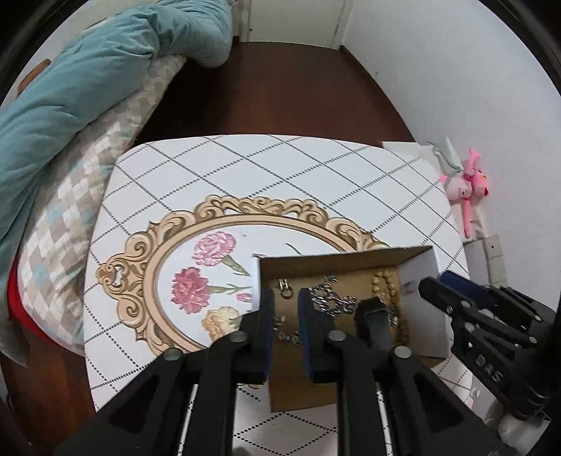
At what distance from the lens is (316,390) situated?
0.503 ft

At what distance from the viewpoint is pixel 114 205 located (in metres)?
0.229

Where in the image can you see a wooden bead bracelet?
(386, 284)

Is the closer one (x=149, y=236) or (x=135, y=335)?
(x=135, y=335)

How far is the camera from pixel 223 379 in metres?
0.056

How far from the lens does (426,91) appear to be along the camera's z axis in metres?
0.704

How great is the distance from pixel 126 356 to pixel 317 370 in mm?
233

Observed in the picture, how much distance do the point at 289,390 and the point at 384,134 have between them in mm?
1257

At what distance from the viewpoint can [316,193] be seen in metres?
0.267

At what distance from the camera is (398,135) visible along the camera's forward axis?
1030mm

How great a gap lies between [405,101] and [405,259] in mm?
1192

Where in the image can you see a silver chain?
[331, 298]

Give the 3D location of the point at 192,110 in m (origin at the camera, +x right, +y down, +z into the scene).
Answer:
(-0.472, -0.667, 0.907)

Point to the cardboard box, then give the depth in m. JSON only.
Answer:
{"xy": [417, 258], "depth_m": 0.205}

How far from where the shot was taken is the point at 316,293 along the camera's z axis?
8.70 inches

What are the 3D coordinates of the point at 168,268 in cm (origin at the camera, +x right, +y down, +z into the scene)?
(-12.7, 3.3, 21.3)

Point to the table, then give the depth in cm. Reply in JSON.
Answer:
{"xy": [245, 168], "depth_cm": 26.8}

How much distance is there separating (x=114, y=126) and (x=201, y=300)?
0.362 m

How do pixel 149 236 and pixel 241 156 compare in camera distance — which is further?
pixel 241 156

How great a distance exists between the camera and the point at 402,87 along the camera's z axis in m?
0.879
